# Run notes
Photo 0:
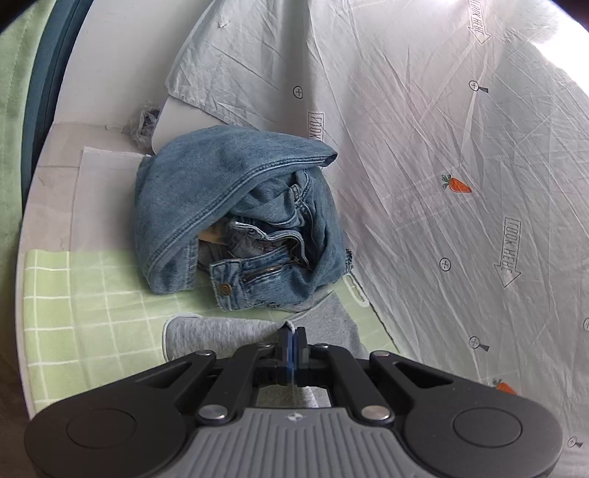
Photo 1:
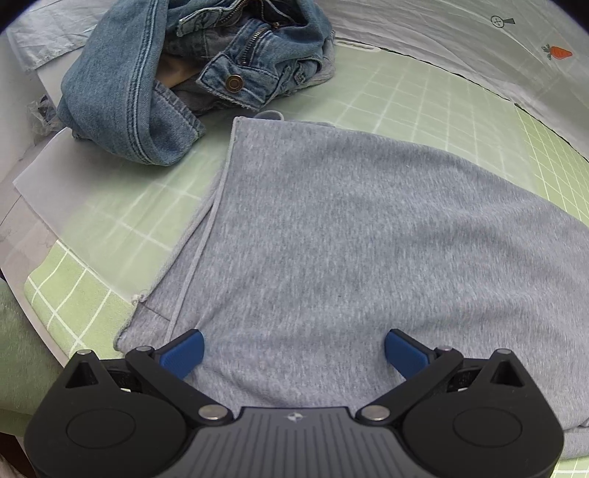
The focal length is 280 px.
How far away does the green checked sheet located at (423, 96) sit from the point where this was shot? 29.5 centimeters
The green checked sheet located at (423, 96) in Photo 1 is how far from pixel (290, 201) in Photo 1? 28.4 centimeters
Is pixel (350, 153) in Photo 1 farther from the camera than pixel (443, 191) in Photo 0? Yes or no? no
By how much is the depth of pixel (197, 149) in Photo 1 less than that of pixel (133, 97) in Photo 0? 15.5 centimeters
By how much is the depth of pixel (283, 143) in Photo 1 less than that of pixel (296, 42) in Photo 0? 17.5 centimeters
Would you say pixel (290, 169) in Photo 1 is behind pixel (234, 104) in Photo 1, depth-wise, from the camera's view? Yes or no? no
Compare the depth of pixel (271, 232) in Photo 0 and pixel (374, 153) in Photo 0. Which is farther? pixel (374, 153) in Photo 0
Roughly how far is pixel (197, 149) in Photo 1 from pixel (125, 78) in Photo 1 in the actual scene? 10.3 centimeters
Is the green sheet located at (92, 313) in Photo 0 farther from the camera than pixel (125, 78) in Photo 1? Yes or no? yes
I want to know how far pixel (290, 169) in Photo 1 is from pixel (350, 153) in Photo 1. 5.1 centimeters
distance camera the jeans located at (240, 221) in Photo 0 32.1 centimeters
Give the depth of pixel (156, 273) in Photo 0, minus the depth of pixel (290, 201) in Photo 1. 8.4 centimeters
